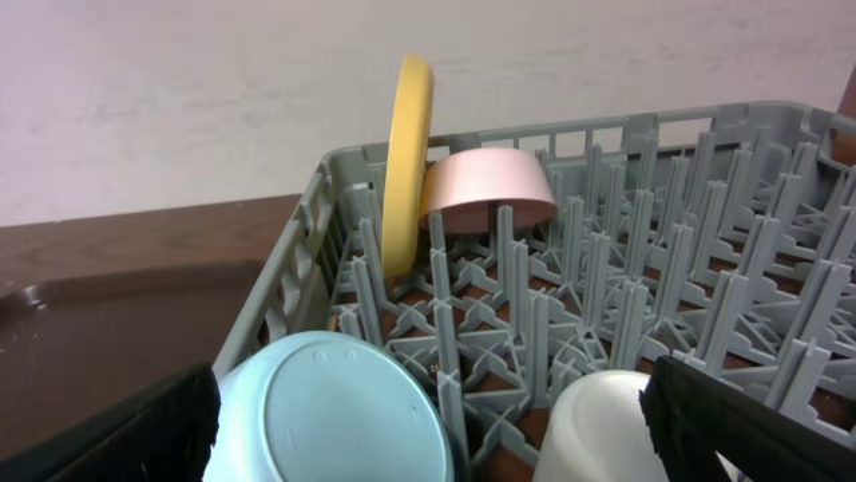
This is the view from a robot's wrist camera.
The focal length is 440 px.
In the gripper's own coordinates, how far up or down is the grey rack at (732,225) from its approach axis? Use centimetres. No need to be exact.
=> Down: 8 centimetres
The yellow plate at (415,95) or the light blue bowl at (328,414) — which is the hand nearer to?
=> The light blue bowl
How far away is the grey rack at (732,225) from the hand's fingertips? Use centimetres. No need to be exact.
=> 41 centimetres
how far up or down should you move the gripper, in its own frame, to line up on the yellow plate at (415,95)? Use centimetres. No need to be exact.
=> Up: 4 centimetres
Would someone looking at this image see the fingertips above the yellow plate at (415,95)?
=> No
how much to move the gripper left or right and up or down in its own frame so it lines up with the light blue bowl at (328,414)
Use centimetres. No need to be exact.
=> Left: 4 centimetres, down: 6 centimetres
